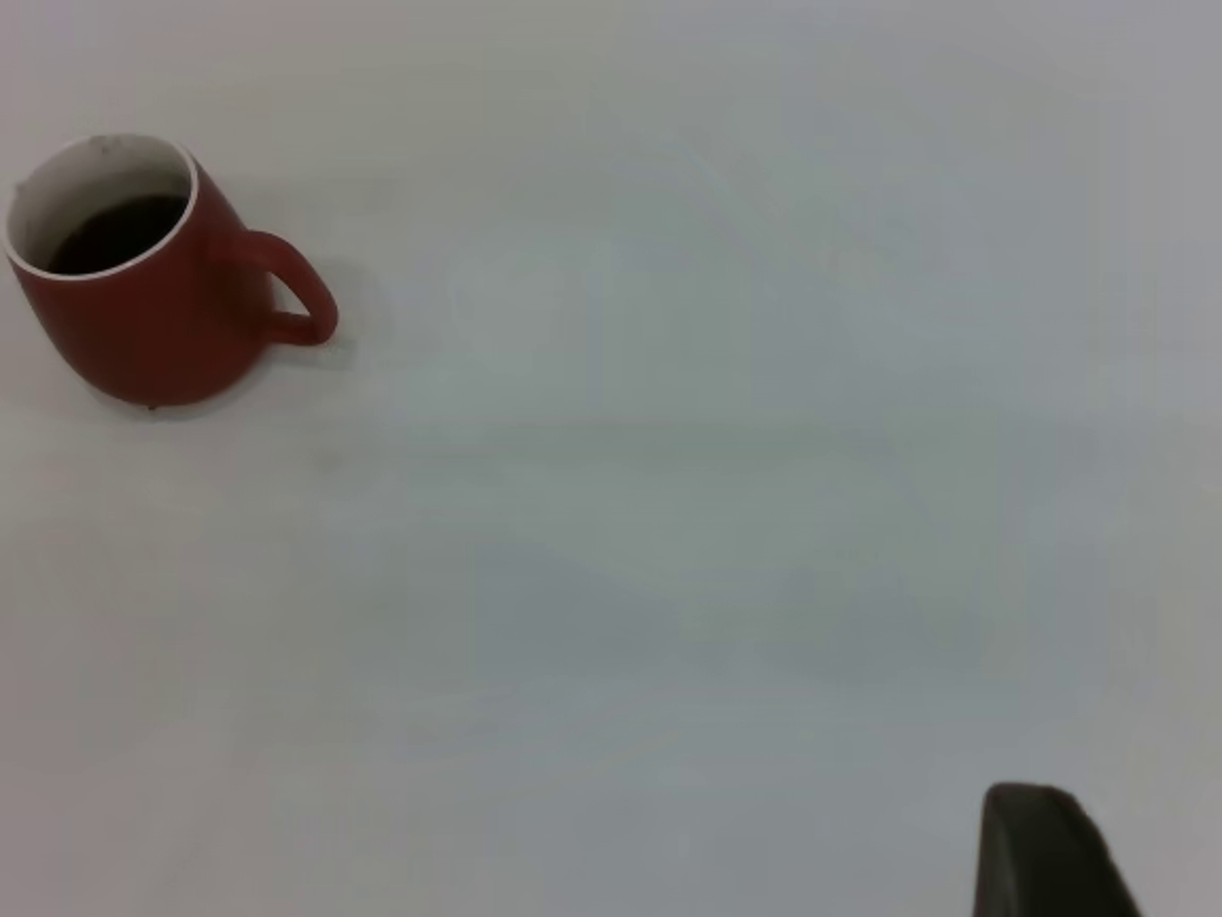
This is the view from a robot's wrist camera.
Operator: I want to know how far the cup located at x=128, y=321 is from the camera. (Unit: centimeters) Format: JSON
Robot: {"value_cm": 51.0}
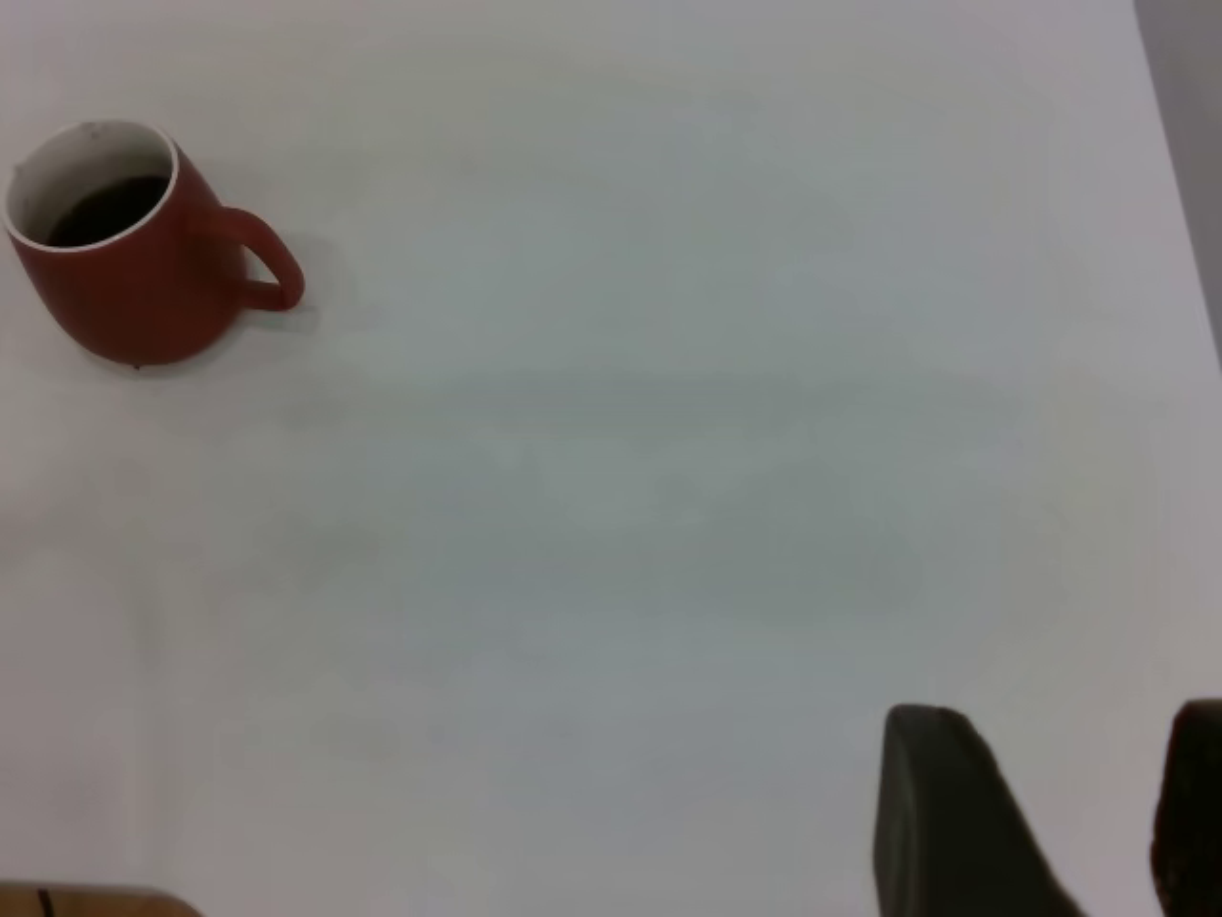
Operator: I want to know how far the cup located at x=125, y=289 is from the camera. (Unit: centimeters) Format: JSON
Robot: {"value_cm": 51.1}
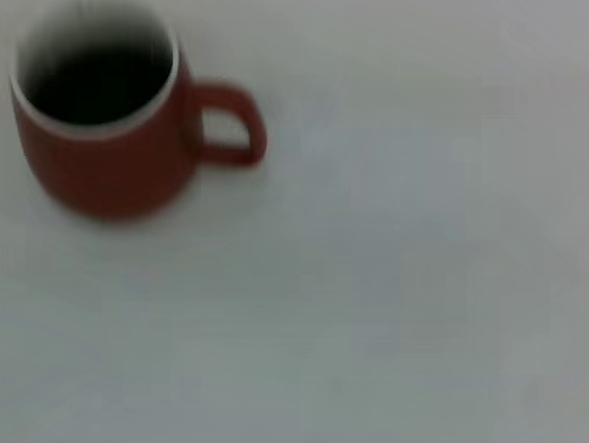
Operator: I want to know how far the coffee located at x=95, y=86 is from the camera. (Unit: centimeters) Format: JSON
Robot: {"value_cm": 51.4}
